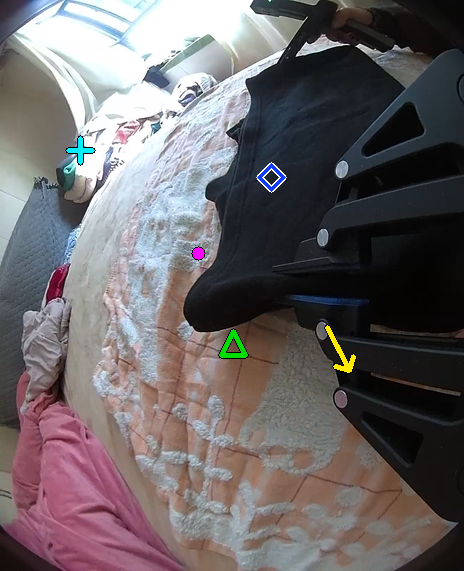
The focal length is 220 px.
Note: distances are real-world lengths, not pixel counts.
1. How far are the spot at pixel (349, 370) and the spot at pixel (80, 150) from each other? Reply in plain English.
As the crow flies, the spot at pixel (349, 370) to the spot at pixel (80, 150) is 77.3 inches.
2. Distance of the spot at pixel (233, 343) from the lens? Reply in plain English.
The scene depth at the spot at pixel (233, 343) is 6.9 inches.
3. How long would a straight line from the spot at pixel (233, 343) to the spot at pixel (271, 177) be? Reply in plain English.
The real-world distance between the spot at pixel (233, 343) and the spot at pixel (271, 177) is approximately 5.8 inches.
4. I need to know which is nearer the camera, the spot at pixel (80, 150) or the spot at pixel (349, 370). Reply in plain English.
Out of the spot at pixel (80, 150) and the spot at pixel (349, 370), closest to the camera is the spot at pixel (349, 370).
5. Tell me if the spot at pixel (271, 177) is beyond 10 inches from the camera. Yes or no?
No
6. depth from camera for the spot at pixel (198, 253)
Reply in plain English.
In camera coordinates, the spot at pixel (198, 253) has a depth of 9.8 inches.
